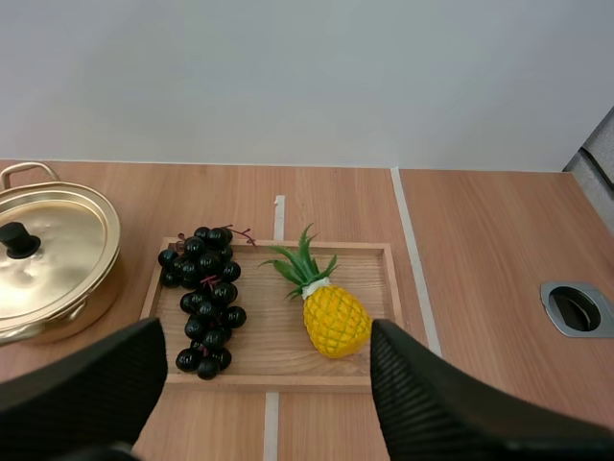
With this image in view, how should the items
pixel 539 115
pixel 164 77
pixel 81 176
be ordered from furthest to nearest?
1. pixel 81 176
2. pixel 539 115
3. pixel 164 77

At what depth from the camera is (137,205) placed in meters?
0.485

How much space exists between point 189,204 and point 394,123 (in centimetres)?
28.7

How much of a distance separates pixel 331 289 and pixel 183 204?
249mm

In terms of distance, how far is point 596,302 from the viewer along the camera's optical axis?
1.394 feet

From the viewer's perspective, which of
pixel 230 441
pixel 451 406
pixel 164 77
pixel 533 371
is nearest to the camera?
pixel 451 406

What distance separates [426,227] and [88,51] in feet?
1.444

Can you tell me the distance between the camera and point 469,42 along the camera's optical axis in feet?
1.310

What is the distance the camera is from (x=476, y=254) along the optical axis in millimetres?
459

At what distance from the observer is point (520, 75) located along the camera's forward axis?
0.433 m

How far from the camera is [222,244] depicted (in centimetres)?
39.2

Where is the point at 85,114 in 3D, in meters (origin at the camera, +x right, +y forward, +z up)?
(-0.281, 0.464, 0.149)

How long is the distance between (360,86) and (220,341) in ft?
1.055

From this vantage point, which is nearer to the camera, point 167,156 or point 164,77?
point 164,77

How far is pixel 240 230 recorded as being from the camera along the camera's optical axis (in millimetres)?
468

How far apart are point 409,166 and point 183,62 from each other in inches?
12.90

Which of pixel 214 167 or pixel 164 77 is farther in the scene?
pixel 214 167

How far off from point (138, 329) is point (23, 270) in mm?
314

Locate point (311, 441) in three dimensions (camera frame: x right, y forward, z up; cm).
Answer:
(0.1, 32.9, -18.4)

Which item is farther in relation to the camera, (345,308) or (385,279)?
(385,279)

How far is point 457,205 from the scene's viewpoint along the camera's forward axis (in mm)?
507

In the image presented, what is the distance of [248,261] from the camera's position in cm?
42.8

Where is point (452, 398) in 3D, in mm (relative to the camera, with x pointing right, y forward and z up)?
(26, 68, -30)
